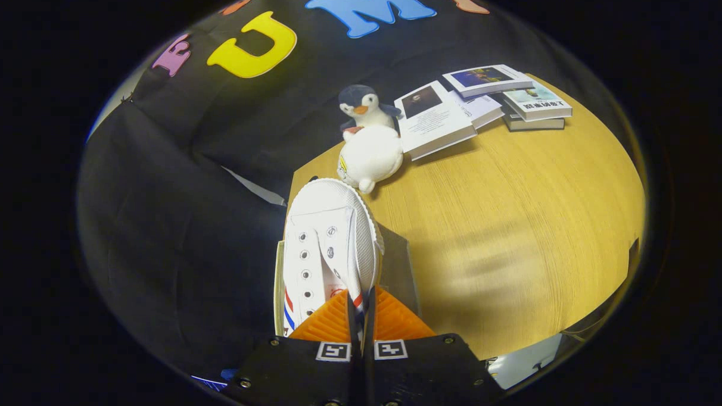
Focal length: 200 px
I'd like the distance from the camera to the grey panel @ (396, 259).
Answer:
29.4 centimeters
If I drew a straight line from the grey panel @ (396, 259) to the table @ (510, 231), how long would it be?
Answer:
21.1 centimeters
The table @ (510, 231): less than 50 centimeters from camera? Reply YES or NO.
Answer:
YES
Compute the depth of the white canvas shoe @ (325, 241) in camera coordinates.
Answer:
15.1 centimeters
